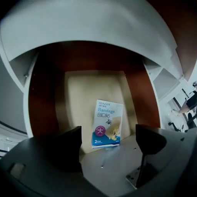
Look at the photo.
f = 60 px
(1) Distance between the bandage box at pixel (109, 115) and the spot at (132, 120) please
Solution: 11.4 cm.
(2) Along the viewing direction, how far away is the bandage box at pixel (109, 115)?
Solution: 16.1 cm.
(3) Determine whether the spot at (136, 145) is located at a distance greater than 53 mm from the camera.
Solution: Yes.
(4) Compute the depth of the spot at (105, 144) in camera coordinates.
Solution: 14.2 cm.
